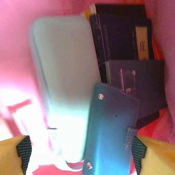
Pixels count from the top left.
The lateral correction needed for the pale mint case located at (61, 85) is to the left.
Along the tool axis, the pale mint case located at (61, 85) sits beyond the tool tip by 72 millimeters.
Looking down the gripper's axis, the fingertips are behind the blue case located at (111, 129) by 57 millimeters.
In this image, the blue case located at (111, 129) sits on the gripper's right.
